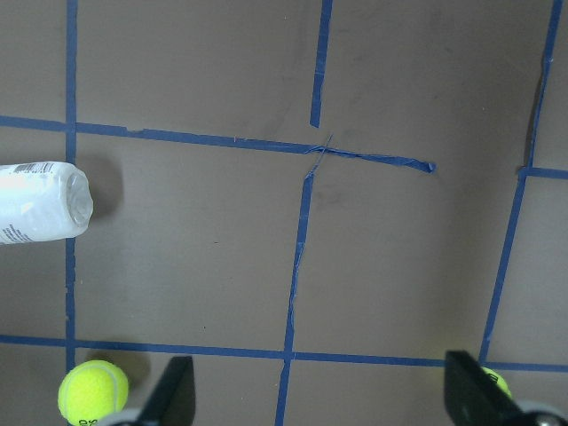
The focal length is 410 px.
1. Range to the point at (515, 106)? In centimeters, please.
43.6
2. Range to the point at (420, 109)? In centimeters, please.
43.0
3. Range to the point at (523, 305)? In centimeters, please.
48.4
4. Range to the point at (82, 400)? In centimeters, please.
40.2
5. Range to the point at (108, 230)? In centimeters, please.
43.3
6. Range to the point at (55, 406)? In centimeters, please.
46.9
